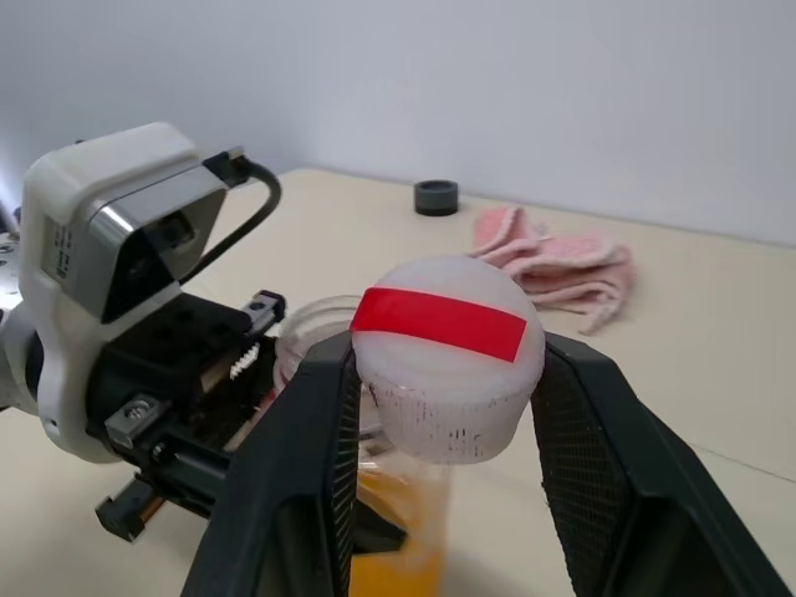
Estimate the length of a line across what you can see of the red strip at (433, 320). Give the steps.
Real size ≈ 3.0 cm
Endpoints: (360, 306), (521, 337)
Apparent size = √((521 - 360)² + (337 - 306)²) = 164 px
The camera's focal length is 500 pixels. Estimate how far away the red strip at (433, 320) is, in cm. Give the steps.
Distance = focal length · real size / apparent size = 500 · 3.0 / 164 = 9.1 cm
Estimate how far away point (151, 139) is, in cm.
13.0
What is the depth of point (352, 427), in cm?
7.6
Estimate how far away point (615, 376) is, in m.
0.07
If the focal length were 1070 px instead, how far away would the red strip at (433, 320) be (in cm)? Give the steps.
Distance = focal length · real size / apparent size = 1070 · 3.0 / 164 = 19.6 cm
